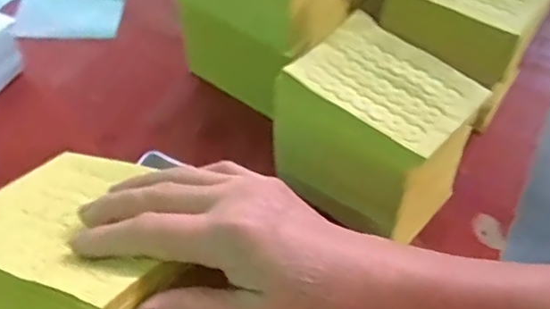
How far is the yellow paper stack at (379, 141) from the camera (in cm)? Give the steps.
Endpoints: (278, 74), (454, 183)
True span ≈ 21.2 cm
Apparent span = √((454 − 278)² + (183 − 74)²) = 207 px
Focal length ≈ 550 px
Distance = focal length × true span / apparent span = 550 × 21.2 / 207 = 56.3 cm
